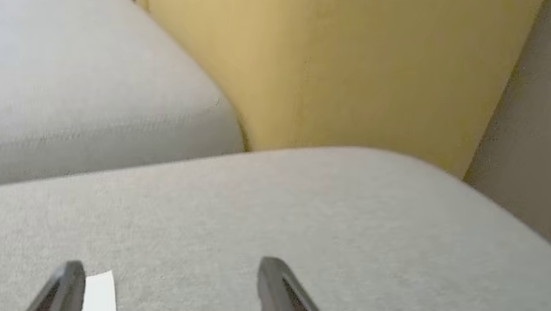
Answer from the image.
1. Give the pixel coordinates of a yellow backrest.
[348, 3]
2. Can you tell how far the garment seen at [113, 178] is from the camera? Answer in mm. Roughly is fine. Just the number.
Not in this picture.
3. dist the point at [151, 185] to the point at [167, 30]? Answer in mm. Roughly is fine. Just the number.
879
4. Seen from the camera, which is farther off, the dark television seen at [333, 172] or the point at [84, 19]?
Dark television not visible.
